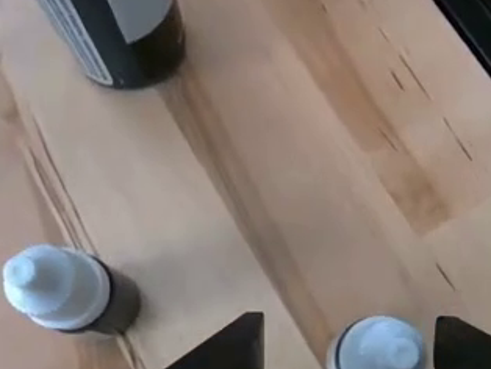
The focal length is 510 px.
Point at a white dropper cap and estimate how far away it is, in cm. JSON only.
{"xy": [57, 285], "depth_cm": 9.8}
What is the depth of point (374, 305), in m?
0.14
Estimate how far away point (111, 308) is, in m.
0.12
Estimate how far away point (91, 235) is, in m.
0.14
